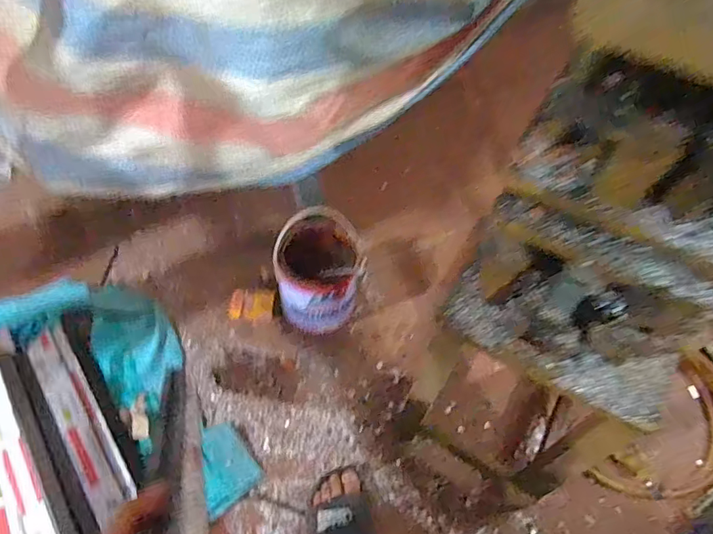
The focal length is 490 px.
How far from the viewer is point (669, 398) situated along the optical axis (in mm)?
1004

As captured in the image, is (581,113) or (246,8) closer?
(581,113)

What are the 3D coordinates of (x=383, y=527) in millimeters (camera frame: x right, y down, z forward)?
(48, 461, 871)

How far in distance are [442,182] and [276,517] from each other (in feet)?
3.097

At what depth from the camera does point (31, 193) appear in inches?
49.77

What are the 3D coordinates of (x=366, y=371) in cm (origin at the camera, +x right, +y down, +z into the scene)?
(2.0, 22.2, 104.3)

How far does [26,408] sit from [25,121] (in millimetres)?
575

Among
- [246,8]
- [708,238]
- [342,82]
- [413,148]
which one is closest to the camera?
[708,238]

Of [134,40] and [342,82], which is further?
[342,82]

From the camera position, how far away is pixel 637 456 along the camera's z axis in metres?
0.946

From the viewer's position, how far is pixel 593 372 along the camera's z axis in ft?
1.902

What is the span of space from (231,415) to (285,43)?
0.681 meters

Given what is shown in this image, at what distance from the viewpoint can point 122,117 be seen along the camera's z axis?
3.108 feet

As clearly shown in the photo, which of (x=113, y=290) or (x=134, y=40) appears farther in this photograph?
(x=113, y=290)

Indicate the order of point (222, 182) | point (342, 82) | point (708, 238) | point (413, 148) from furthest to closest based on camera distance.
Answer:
point (413, 148), point (222, 182), point (342, 82), point (708, 238)

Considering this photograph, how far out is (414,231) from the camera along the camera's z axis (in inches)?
56.56

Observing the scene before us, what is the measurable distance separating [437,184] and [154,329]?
2.739 ft

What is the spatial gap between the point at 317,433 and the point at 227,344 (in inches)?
10.76

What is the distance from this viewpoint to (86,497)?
0.785 metres

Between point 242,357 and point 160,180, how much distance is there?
1.336 ft

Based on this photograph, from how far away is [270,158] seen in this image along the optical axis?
0.990 m

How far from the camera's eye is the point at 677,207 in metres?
0.436

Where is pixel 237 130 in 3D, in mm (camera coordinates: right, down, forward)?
(-228, -263, 948)
